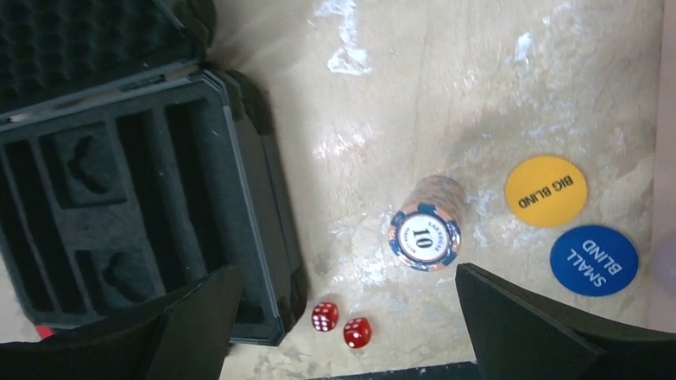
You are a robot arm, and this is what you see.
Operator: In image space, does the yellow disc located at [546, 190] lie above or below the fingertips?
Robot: Above.
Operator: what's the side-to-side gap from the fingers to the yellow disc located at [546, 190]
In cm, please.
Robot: Right 12.5 cm.
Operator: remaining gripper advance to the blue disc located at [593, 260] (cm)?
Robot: Roughly 5.4 cm.
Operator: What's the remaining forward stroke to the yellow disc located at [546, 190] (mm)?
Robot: Roughly 85 mm.
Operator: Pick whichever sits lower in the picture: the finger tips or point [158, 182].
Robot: The finger tips.
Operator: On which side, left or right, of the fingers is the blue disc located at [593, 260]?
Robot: Right.
